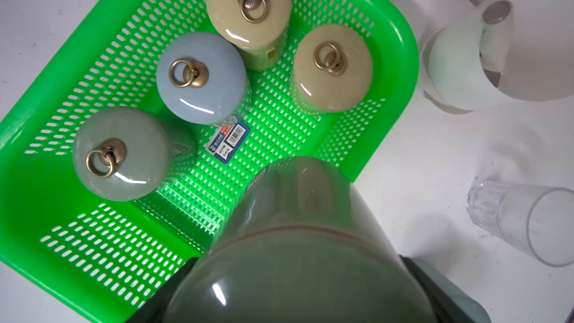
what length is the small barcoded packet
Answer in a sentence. Judging from the image, the small barcoded packet is about 5.6 cm long.
